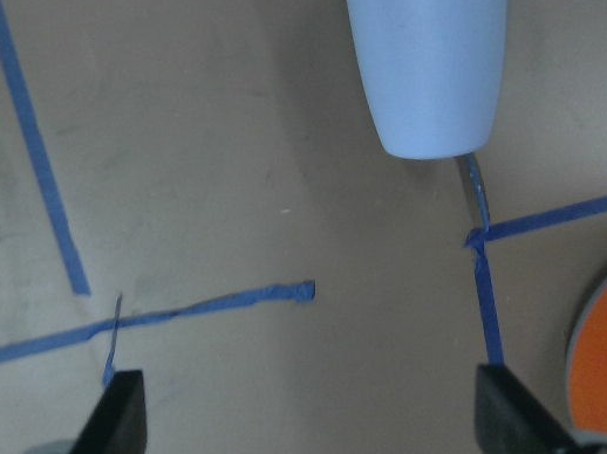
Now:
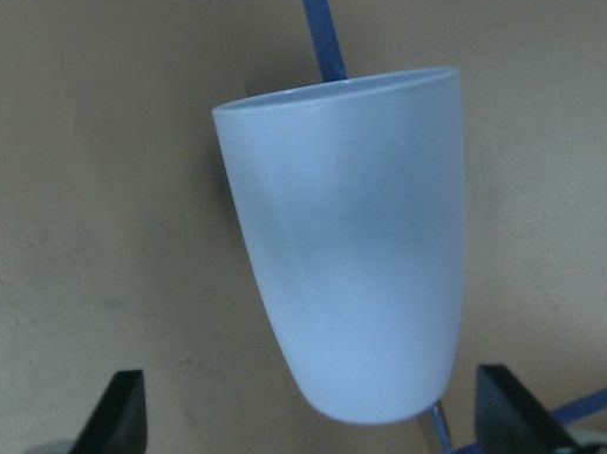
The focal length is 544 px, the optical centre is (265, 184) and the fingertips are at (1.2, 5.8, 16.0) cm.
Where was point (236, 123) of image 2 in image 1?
out of view
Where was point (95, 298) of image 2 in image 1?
[247, 89]
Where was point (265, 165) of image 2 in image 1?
out of view
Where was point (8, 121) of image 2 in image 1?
out of view
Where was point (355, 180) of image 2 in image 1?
out of view
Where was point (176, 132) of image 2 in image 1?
out of view
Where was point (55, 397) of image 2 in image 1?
[219, 152]
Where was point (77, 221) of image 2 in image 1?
[239, 34]
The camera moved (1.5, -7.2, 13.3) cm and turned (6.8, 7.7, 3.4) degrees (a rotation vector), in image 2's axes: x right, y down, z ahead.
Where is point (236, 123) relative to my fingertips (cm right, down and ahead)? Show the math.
Match in image 1: out of view, so can't triangulate
Depth by eye ≈ 18.7 cm
Right of the camera = (x - centre x) × depth / focal length = (236 - 265) × 18.7 / 544 = -1.0 cm
Down from the camera = (y - centre y) × depth / focal length = (123 - 184) × 18.7 / 544 = -2.1 cm
Offset = (right, down, depth) - fingertips = (-1.0, -2.1, 18.7) - (1.2, 5.8, 16.0) = (-2.2, -7.9, 2.7) cm
Would closing now pinch that exact spot? no
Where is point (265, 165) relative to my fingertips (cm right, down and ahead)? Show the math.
Match in image 1: out of view, so can't triangulate
Depth by eye ≈ 18.3 cm
Right of the camera = (x - centre x) × depth / focal length = (265 - 265) × 18.3 / 544 = 0.0 cm
Down from the camera = (y - centre y) × depth / focal length = (165 - 184) × 18.3 / 544 = -0.6 cm
Offset = (right, down, depth) - fingertips = (0.0, -0.6, 18.3) - (1.2, 5.8, 16.0) = (-1.2, -6.4, 2.3) cm
Would closing now pinch that exact spot? no
